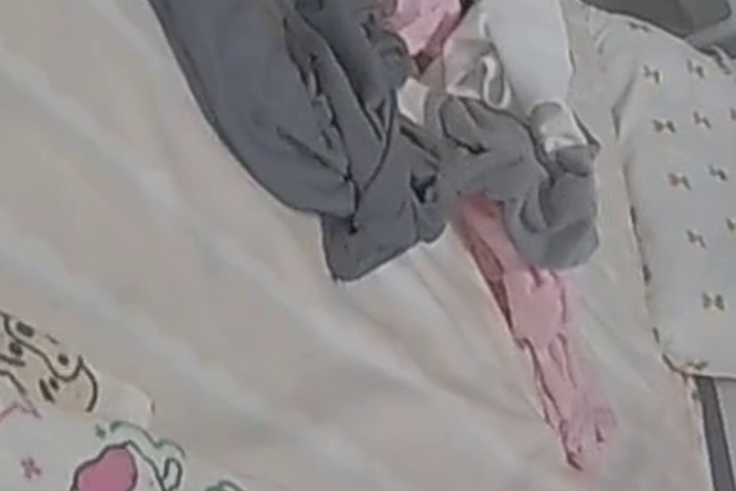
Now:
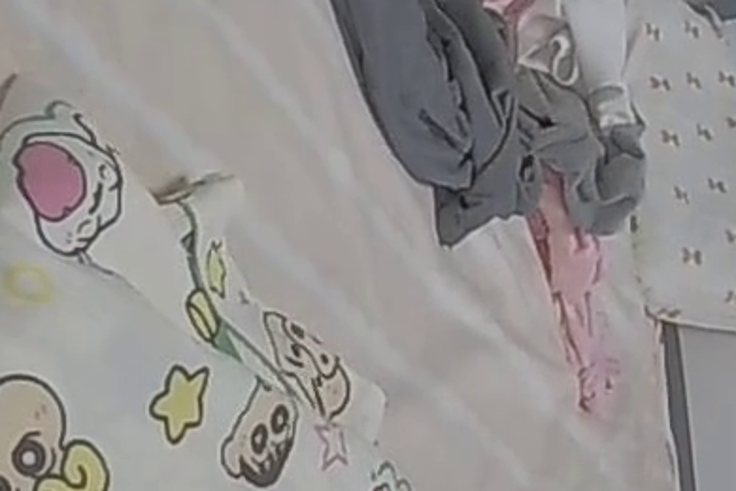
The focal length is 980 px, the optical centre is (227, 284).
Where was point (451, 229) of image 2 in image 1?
[347, 262]
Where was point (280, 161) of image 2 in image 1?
[51, 170]
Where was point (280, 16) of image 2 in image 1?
[66, 27]
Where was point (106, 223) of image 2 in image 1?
out of view
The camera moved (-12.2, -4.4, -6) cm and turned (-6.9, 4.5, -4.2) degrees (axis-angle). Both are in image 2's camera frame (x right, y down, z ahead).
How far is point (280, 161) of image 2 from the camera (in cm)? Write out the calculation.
Match in image 1: (51, 170)
Lens distortion: small
Without the rotation = (51, 170) rotated by (6.9, -4.5, 4.2) degrees = (-21, 29)
Shift in x = -21 - 280 = -301 px
Pixels from centre = -21 - 227 = -248 px
Depth = (focal length · move right - pixels from centre · move ahead) / shift = (980 · (-12.2) - (-248) · (-6)) / (-301) = (-11956 - 1488) / (-301) = -13444 / (-301) = 44.7 cm
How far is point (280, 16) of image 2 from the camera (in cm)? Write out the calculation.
Match in image 1: (66, 27)
Lens distortion: small
Without the rotation = (66, 27) rotated by (6.9, -4.5, 4.2) degrees = (2, -124)
Shift in x = 2 - 280 = -278 px
Pixels from centre = 2 - 227 = -225 px
Depth = (focal length · move right - pixels from centre · move ahead) / shift = (980 · (-12.2) - (-225) · (-6)) / (-278) = (-11956 - 1350) / (-278) = -13306 / (-278) = 47.9 cm
